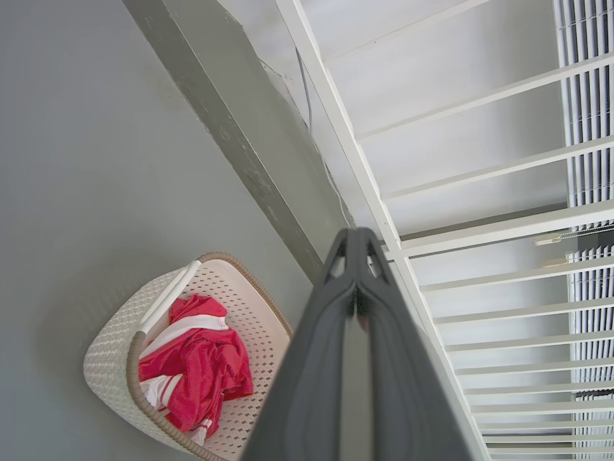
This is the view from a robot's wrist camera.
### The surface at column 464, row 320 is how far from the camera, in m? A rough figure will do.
1.08 m

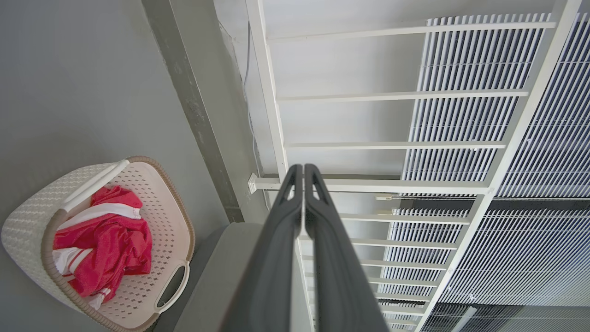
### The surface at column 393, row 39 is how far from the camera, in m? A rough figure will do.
0.83 m

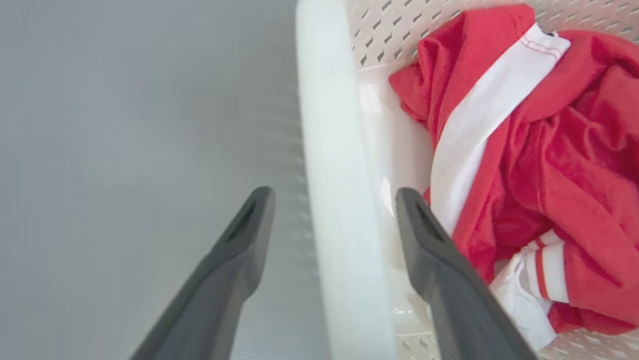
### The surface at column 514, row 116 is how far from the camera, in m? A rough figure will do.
0.15 m

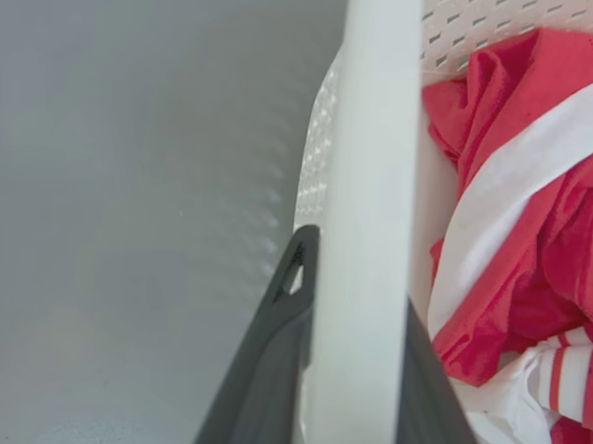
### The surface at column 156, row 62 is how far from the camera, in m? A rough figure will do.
0.20 m

